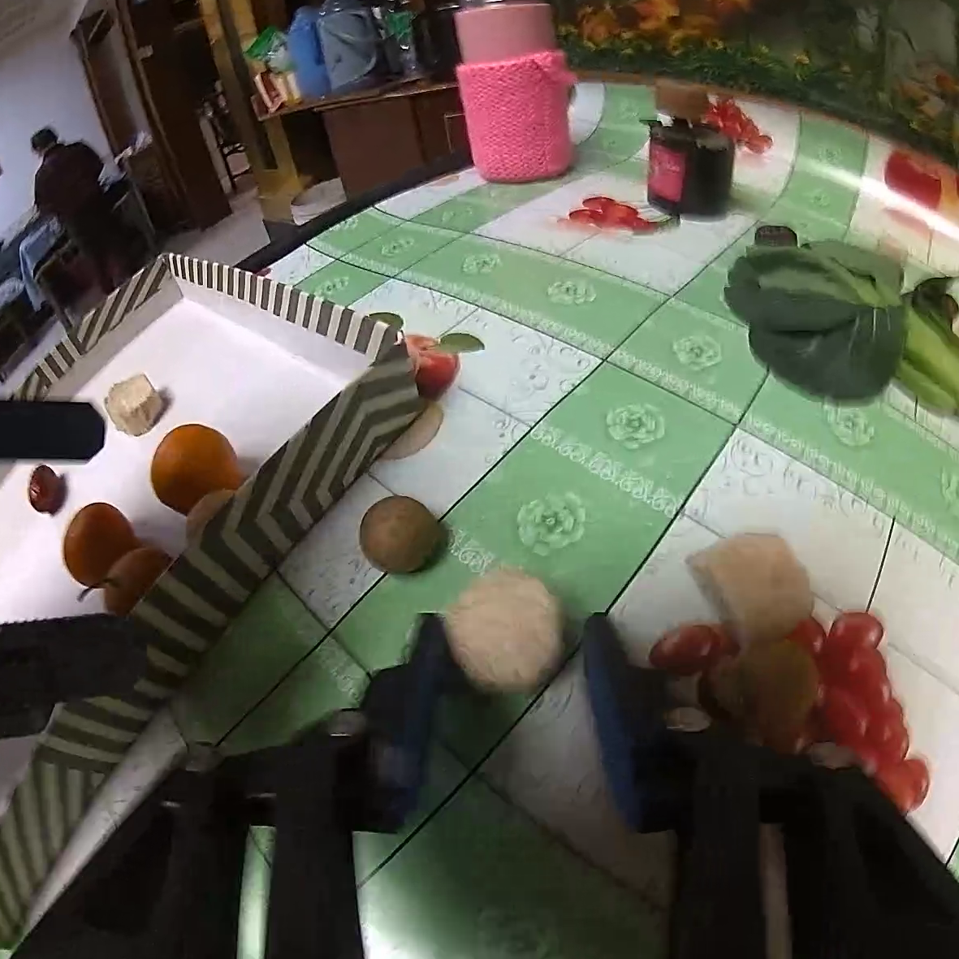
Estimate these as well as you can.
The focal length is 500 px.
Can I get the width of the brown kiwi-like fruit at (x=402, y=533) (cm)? Around 2.4 cm across.
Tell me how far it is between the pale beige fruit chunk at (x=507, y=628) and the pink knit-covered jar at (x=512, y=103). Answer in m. Roughly 0.338 m.
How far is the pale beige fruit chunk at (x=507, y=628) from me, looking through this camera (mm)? I'd estimate 112 mm.
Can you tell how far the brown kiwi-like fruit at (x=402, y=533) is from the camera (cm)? The brown kiwi-like fruit at (x=402, y=533) sits about 13.2 cm away.
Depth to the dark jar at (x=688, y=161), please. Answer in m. Roughly 0.237 m from the viewpoint.
